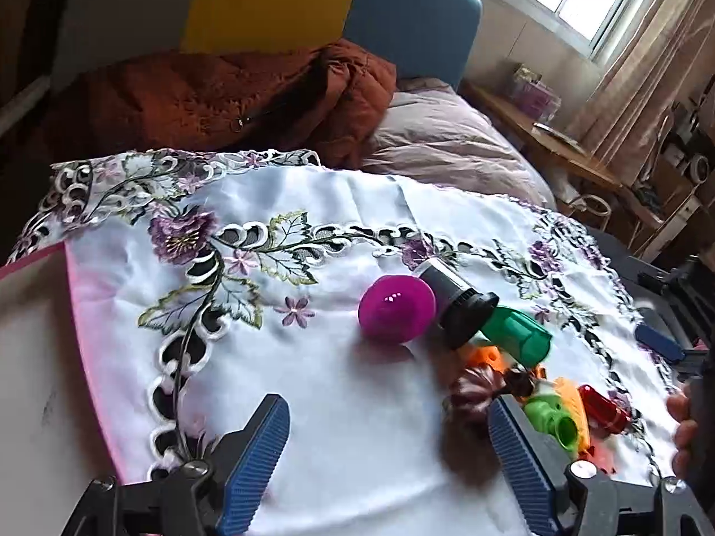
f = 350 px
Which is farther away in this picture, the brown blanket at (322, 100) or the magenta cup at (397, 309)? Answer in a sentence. The brown blanket is more distant.
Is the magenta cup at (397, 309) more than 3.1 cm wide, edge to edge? yes
